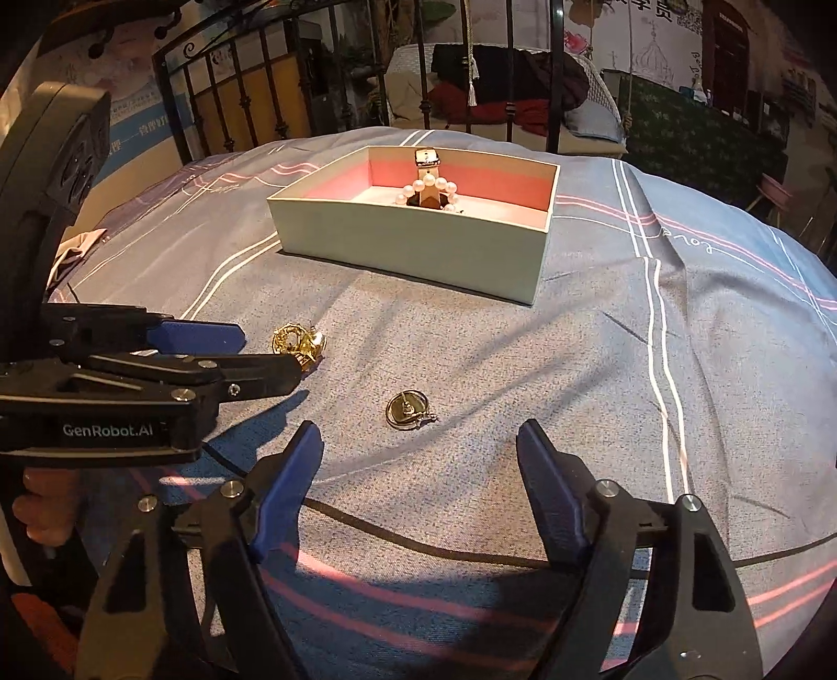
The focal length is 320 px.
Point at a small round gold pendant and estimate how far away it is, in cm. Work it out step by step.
Pixel: (408, 411)
Endpoints: (385, 419), (429, 402)
Span in the image = sqrt((429 - 385)^2 + (419 - 402)^2) = 47 px
Real span: about 2.0 cm
Depth = focal length * real span / span in the image = 320 * 2.0 / 47 = 13.6 cm
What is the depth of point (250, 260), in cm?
23.2
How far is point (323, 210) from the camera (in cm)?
19.4
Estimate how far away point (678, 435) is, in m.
0.110
